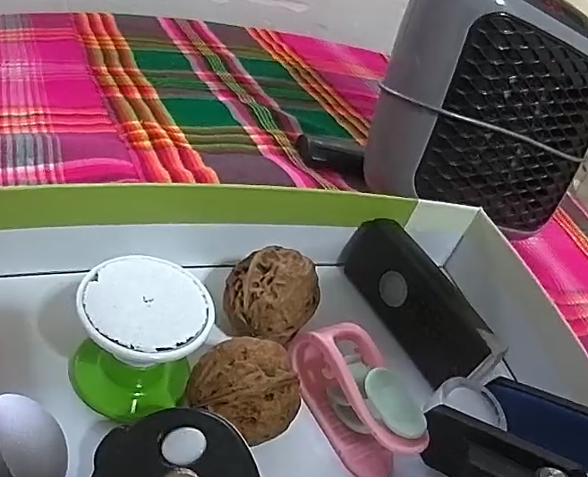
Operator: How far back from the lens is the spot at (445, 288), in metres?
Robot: 0.185 metres from the camera.
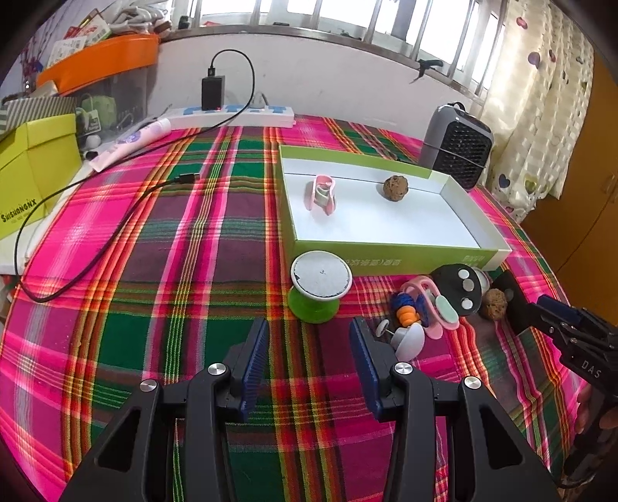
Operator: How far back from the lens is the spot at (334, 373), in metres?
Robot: 0.124 metres from the camera.
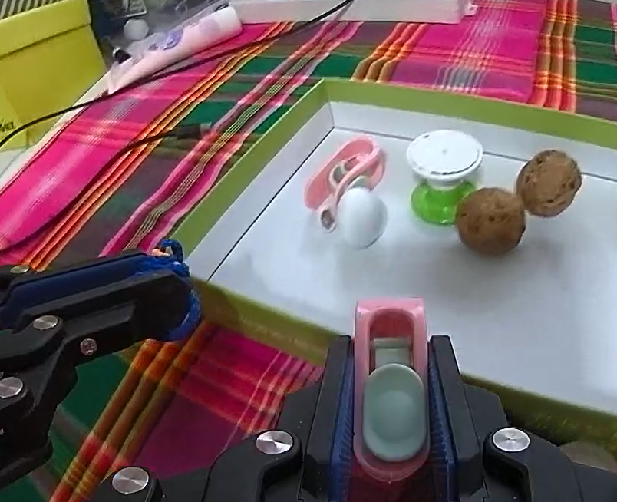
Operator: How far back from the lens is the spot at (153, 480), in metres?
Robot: 0.072 metres from the camera.
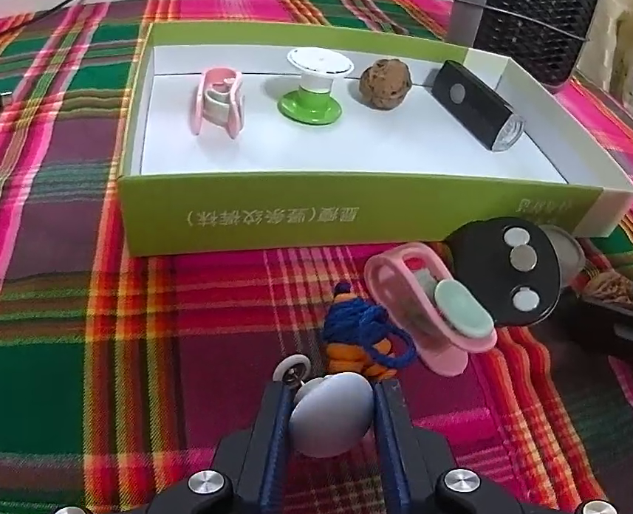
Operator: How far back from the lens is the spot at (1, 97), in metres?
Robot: 0.201 metres from the camera.
